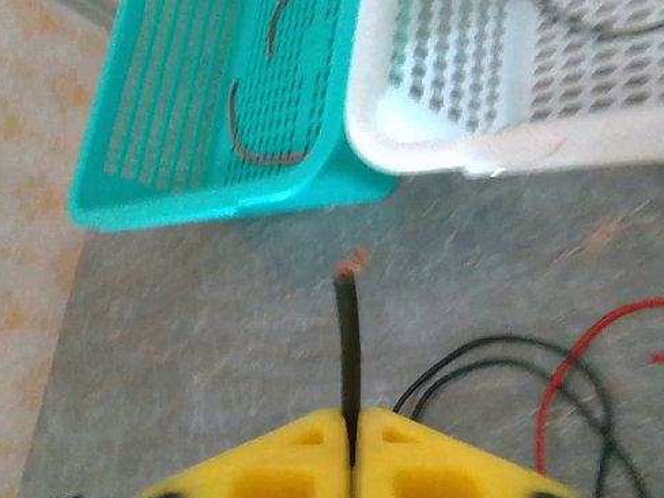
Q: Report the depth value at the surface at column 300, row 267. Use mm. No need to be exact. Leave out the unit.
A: 379
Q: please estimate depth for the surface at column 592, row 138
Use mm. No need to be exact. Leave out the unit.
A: 161
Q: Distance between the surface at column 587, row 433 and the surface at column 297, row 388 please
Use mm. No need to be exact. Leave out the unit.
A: 180
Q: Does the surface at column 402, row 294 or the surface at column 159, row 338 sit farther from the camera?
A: surface at column 159, row 338
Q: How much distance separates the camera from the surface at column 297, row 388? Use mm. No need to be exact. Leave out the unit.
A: 352
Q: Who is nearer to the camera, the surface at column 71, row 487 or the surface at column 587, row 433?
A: surface at column 587, row 433
